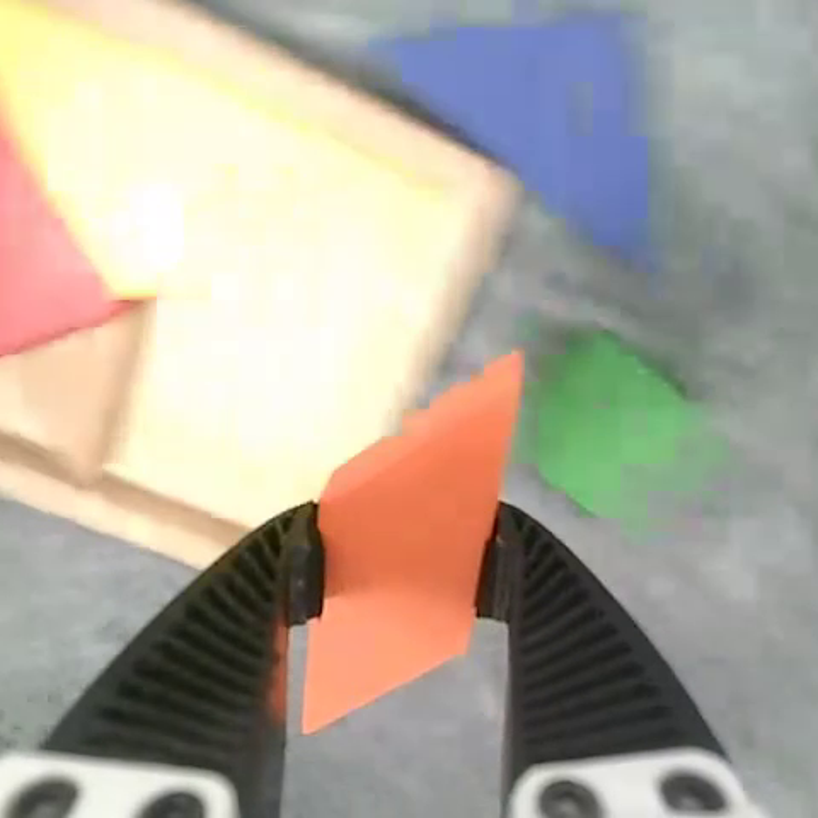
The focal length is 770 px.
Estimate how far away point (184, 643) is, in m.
0.094
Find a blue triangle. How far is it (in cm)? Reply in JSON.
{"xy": [544, 94], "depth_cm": 16.1}
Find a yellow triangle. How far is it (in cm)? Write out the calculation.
Location: (162, 166)
Opposite edges: (73, 234), (168, 57)
Apparent size = sqrt((168 - 73)**2 + (234 - 57)**2) = 201 px
True size ~ 4.3 cm
Depth = focal length * true size / apparent size = 770 * 4.3 / 201 = 16.5 cm
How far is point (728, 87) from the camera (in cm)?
15.8
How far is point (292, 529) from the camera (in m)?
0.120
